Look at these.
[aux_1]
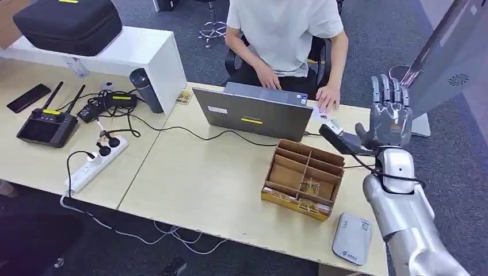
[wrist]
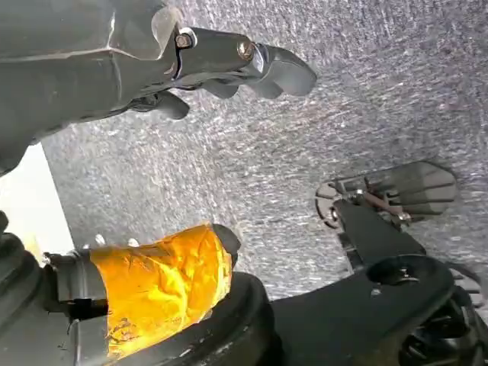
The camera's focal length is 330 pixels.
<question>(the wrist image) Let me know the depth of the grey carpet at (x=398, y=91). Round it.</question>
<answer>Maybe 55 cm.</answer>
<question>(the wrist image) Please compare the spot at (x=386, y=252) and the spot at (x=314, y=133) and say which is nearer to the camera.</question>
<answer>The closer one is the spot at (x=386, y=252).</answer>
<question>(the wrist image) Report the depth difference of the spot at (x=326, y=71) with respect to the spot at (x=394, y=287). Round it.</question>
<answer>The spot at (x=326, y=71) is farther by 39 cm.</answer>
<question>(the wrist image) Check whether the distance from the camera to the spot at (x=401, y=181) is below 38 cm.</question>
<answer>no</answer>
